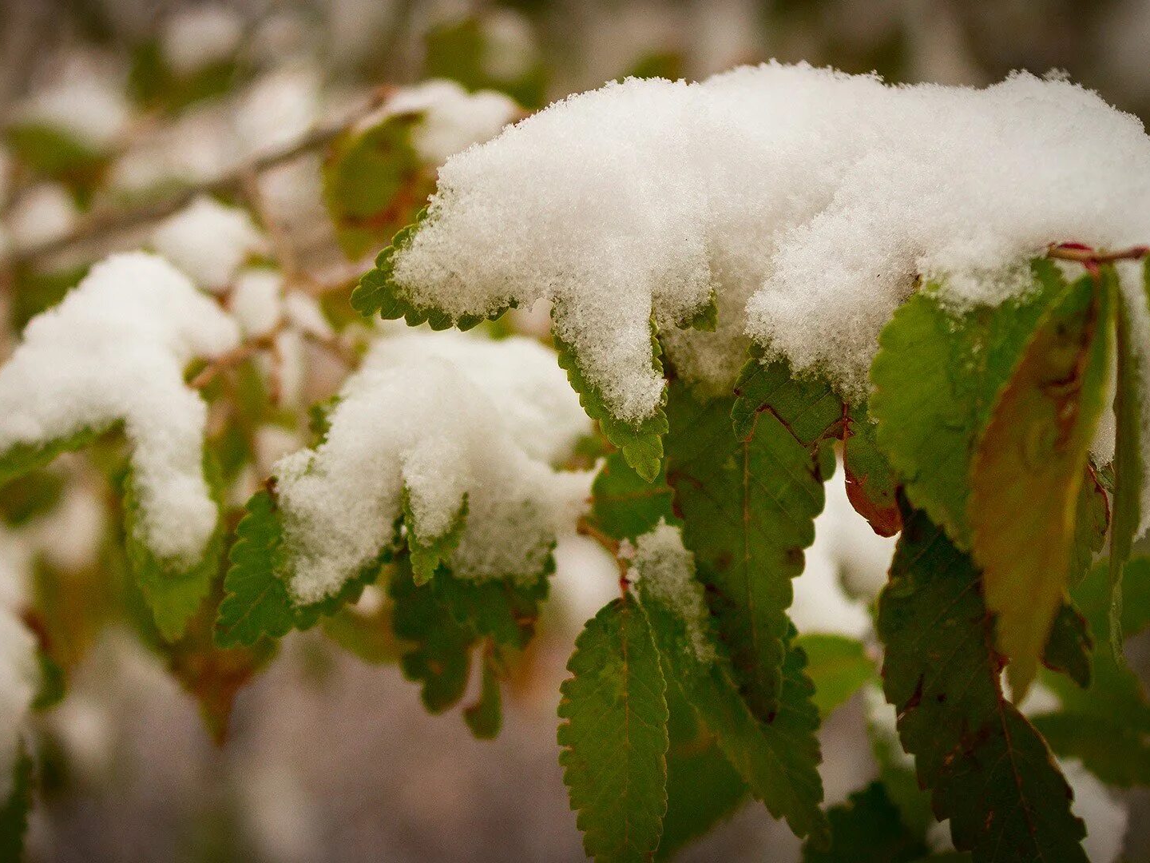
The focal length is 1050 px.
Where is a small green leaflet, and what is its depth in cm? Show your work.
Location: (1040, 471)
Edge pixels: (1015, 691), (1080, 280)
Size in pixels = √((1080 - 1015)² + (691 - 280)²) = 416 px
Real size ≈ 4.8 cm
Depth = focal length · real size / size in pixels = 1050 · 4.8 / 416 = 12.1 cm
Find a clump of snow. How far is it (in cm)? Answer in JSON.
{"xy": [782, 211], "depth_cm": 15.2}
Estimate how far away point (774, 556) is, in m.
0.149
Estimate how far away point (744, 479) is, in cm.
15.0
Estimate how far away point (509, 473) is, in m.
0.180
